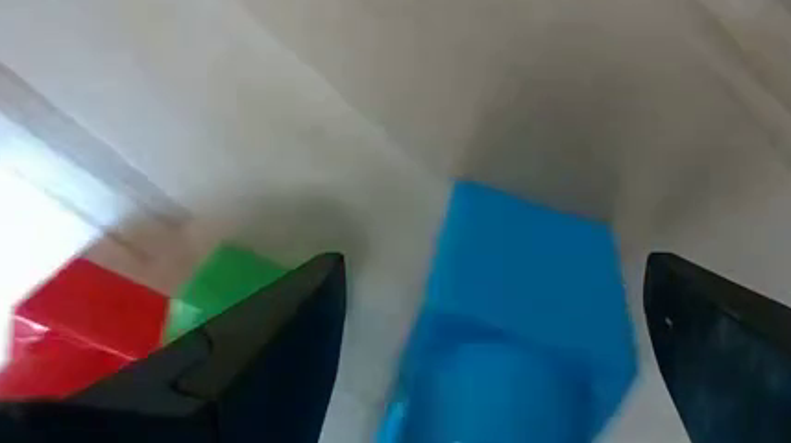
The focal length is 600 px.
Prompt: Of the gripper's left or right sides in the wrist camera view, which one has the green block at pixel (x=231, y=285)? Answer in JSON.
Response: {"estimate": "left"}

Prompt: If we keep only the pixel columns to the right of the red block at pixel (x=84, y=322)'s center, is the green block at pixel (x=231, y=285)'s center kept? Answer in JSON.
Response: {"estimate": "yes"}

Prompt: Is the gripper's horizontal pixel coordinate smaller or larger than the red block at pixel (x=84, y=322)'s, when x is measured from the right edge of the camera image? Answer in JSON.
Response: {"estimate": "smaller"}

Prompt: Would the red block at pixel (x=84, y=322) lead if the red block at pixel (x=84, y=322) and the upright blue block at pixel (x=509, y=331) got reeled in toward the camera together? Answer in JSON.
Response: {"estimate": "no"}

